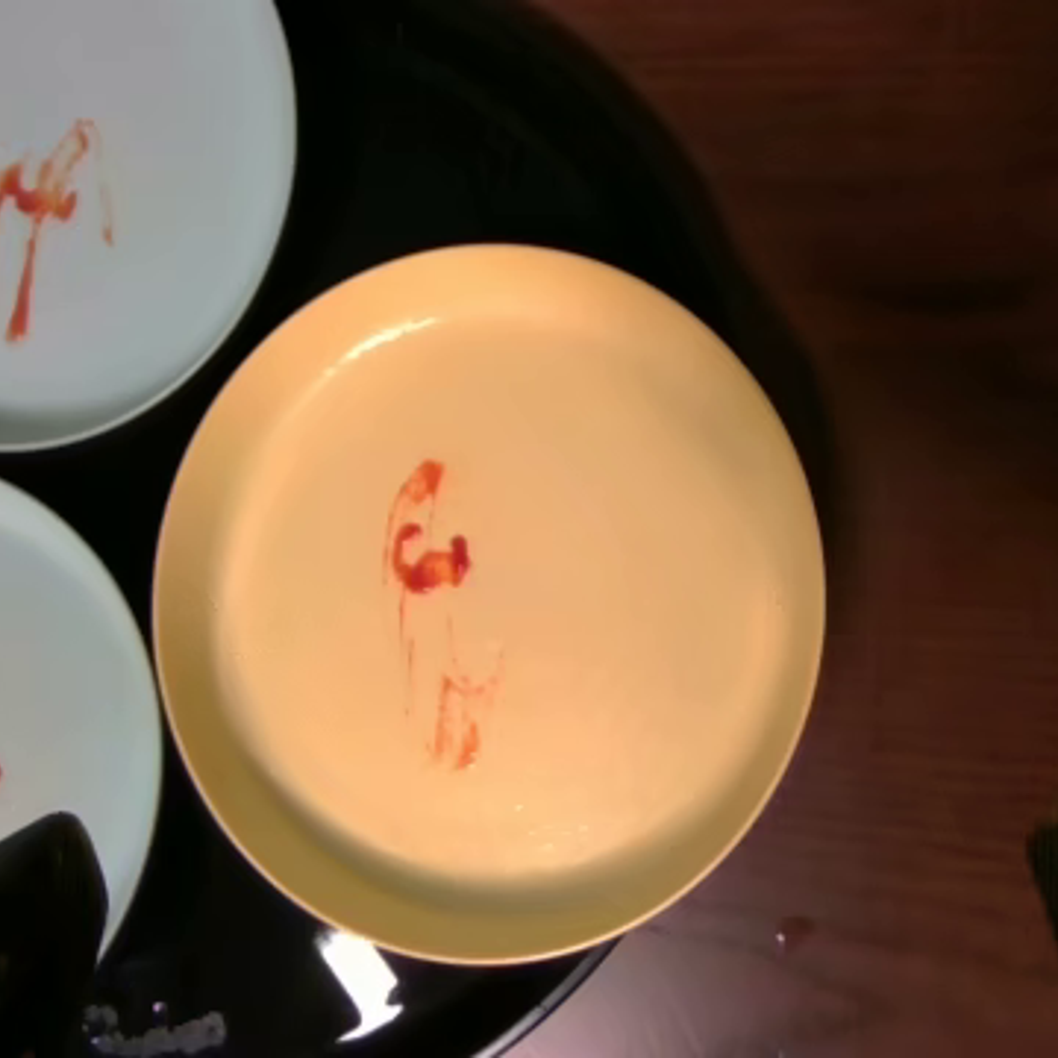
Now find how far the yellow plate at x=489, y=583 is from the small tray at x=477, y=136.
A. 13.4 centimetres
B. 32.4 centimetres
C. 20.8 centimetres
A
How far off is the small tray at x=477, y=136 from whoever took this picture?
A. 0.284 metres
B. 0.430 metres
A
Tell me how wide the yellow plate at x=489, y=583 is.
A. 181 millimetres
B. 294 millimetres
A
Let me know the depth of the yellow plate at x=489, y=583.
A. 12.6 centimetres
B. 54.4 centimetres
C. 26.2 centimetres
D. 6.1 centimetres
C
